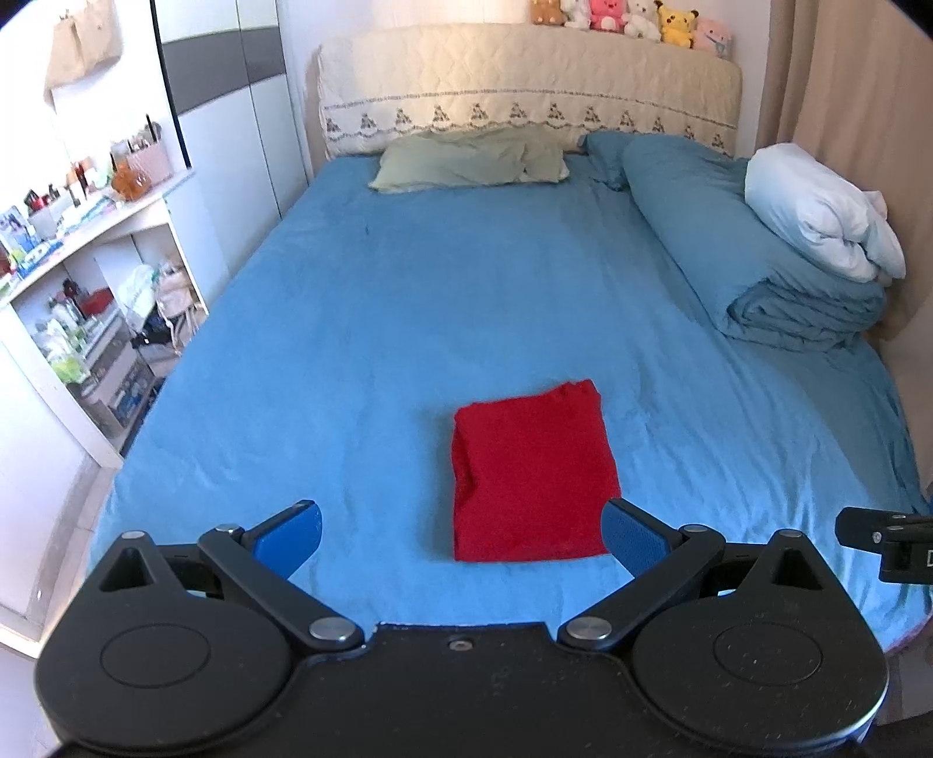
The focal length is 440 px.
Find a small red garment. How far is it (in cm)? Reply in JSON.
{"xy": [531, 473], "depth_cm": 58.9}
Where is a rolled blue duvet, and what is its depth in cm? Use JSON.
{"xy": [753, 257], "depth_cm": 71.1}
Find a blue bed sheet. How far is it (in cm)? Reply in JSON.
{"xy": [407, 304], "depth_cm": 87.8}
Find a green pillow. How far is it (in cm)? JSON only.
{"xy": [473, 158], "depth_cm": 130.4}
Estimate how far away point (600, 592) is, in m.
0.478
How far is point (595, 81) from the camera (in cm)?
134.1
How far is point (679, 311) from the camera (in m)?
0.844
